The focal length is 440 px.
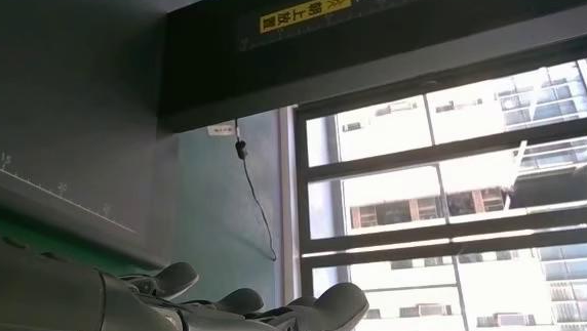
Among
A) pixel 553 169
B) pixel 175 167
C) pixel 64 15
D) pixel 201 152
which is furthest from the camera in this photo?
pixel 553 169

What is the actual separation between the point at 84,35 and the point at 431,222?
269.2 cm

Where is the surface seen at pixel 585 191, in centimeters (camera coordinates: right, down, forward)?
(156.9, 14.4, 255.8)

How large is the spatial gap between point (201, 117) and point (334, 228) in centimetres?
264.6

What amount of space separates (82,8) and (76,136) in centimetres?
10.8

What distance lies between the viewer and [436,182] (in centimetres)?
287.9

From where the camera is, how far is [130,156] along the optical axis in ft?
1.23

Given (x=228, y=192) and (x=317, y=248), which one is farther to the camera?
(x=317, y=248)

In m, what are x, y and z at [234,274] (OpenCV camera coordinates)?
(-0.084, 0.153, 0.608)

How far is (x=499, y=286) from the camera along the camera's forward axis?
8.415ft

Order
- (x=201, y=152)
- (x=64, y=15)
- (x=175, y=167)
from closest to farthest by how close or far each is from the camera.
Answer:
(x=64, y=15), (x=175, y=167), (x=201, y=152)

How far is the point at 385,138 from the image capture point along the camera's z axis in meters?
3.11

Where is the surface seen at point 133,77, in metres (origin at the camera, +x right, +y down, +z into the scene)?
(-0.147, -0.081, 0.395)

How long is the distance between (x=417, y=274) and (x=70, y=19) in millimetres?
2676

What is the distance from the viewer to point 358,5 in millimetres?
390

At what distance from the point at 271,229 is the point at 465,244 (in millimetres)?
2201

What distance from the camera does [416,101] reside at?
3.12 metres

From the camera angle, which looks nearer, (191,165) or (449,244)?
(191,165)

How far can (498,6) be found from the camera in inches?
13.60

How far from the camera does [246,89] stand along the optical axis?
39.8 cm

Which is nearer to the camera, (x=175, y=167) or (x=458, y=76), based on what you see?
(x=175, y=167)

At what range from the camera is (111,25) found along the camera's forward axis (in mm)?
374

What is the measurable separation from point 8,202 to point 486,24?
1.160ft
